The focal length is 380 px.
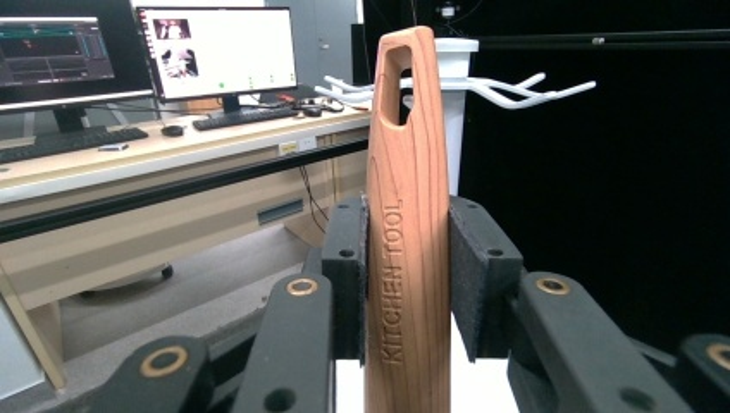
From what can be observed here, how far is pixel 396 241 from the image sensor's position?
92mm

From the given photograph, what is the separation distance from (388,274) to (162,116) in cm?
201.4

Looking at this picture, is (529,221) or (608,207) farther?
(529,221)

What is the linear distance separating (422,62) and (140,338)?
175.6cm

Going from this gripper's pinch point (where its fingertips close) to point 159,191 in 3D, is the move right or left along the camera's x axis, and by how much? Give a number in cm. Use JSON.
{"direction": "left", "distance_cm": 54.9}

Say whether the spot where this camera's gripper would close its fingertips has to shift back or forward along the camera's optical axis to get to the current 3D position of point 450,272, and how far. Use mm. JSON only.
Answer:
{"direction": "back", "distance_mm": 19}

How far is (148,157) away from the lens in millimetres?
1220

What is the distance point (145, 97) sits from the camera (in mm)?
1509

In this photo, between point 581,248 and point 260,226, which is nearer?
point 581,248

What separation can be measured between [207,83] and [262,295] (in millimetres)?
964

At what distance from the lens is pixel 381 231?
0.093 metres

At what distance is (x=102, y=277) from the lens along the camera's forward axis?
4.183ft

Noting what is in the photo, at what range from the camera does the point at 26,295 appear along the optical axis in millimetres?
1161

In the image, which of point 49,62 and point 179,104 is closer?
point 49,62

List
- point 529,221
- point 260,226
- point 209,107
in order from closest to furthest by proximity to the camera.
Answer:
point 529,221, point 260,226, point 209,107

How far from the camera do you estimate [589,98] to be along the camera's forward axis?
3.280ft

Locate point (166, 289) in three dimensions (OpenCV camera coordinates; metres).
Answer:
(-0.947, 0.396, 1.769)

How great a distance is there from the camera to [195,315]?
5.236ft

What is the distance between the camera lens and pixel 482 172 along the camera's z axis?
53.63 inches

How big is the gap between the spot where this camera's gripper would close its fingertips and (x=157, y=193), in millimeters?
1023

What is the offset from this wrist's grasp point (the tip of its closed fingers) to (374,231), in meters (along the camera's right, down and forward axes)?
(-0.007, -0.001, -0.019)

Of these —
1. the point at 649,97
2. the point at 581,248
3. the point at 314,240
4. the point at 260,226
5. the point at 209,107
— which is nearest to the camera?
the point at 649,97

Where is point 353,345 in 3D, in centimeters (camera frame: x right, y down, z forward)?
(-0.2, 3.0, 8.0)

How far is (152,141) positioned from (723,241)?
1.708m

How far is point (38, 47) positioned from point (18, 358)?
1.036 m

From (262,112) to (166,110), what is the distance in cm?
49.9

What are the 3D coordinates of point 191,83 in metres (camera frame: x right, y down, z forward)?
(-0.729, -0.519, 1.564)
